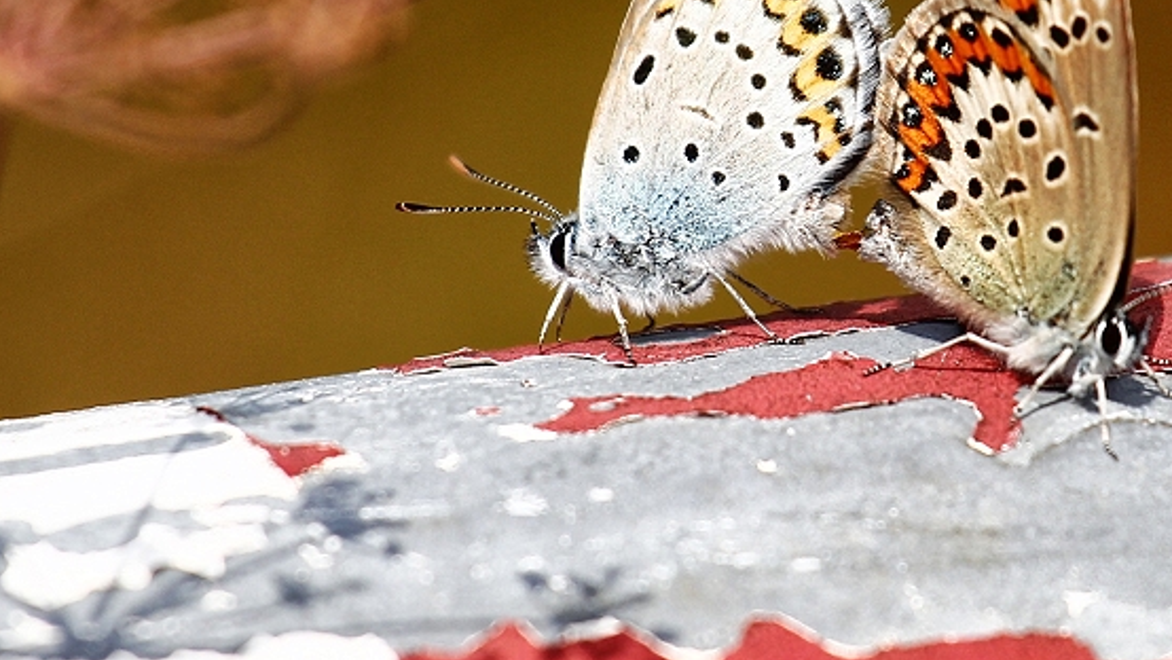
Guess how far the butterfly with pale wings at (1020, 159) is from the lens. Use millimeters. 95 mm
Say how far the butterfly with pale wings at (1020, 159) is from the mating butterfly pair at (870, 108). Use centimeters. 0.8 cm
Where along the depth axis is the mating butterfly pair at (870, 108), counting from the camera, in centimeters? 10.1 cm
